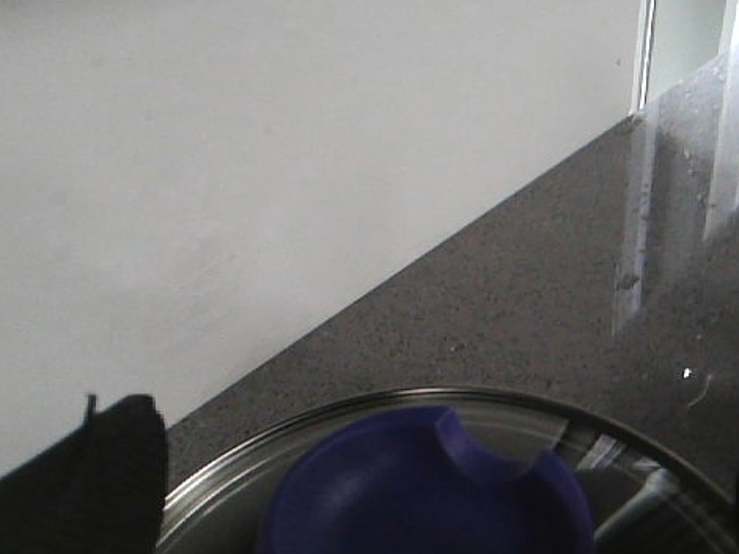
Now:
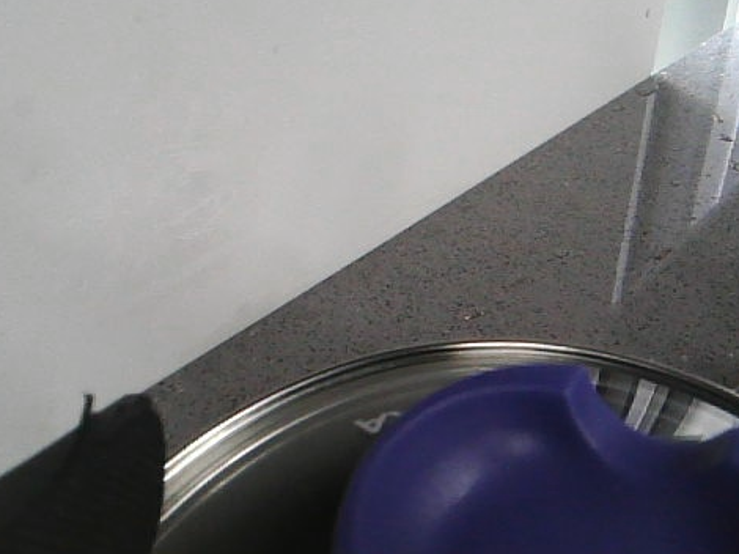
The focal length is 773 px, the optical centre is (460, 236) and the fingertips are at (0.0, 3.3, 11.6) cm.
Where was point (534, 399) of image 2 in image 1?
[413, 429]
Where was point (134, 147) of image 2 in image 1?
[150, 220]
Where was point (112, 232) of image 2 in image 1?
[136, 291]
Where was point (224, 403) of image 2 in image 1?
[238, 434]
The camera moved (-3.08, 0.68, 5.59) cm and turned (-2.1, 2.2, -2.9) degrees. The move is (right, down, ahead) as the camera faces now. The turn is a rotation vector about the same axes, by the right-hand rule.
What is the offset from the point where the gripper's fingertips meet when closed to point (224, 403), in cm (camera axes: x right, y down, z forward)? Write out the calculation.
Same point in image 1: (238, 434)
Lens distortion: small
With the camera's turn undone = (238, 434) rotated by (2.1, -2.2, 2.9) degrees = (198, 394)
Parallax in x = 198 - 224 = -26 px
Pixels from centre = 198 - 460 = -262 px
Depth = (focal length * move right - pixels from centre * move ahead) / parallax = (773 * (-3.08) - (-262) * 5.59) / (-26) = (-2380.84 - (-1464.58)) / (-26) = -916.26 / (-26) = 35.2 cm
Right of the camera = (x - centre x) * depth / focal length = (224 - 460) * 35.2 / 773 = -10.7 cm
Down from the camera = (y - centre y) * depth / focal length = (403 - 236) * 35.2 / 773 = 7.6 cm
From the fingertips = (right, down, depth) - fingertips = (-10.7, 7.6, 35.2) - (0.0, 3.3, 11.6) = (-10.7, 4.3, 23.6) cm
Between the fingers? no
